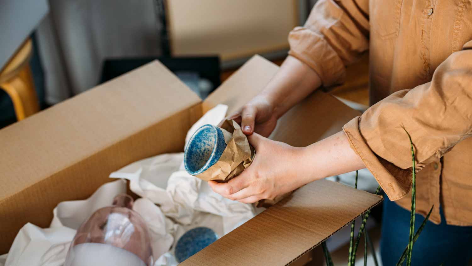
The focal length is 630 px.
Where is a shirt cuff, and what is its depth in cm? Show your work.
Position in the image: (378, 164)
Edge pixels: (344, 124), (405, 194)
Apparent size = √((405 − 344)² + (194 − 124)²) = 93 px
Actual size ≈ 14.0 cm
Depth = focal length × actual size ÷ apparent size = 630 × 14.0 ÷ 93 = 94.8 cm
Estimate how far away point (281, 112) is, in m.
1.226
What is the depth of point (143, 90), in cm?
136.8
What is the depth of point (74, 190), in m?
1.226
